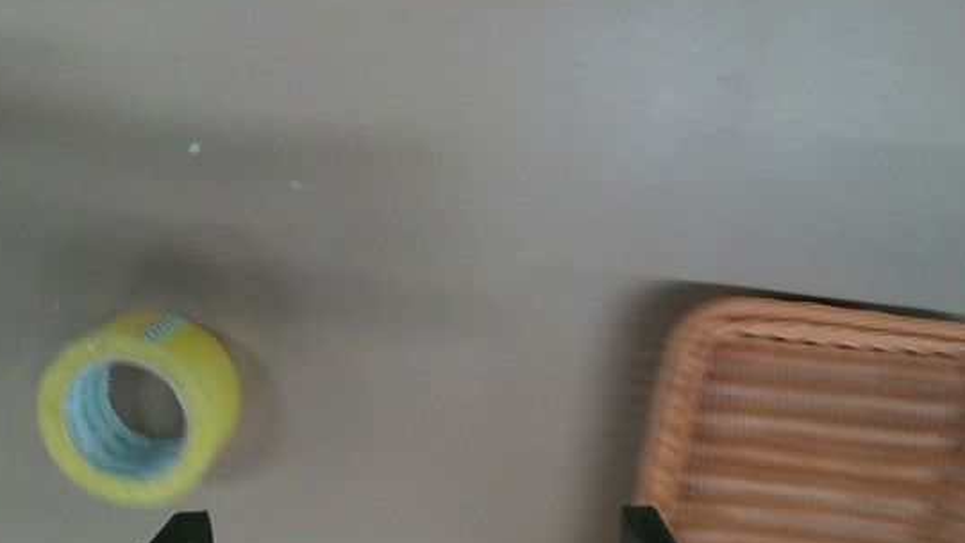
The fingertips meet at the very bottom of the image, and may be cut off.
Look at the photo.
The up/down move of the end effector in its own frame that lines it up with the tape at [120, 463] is 3 in down.
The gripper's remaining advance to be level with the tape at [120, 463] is 9 in.
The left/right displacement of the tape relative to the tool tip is 7 in to the left.
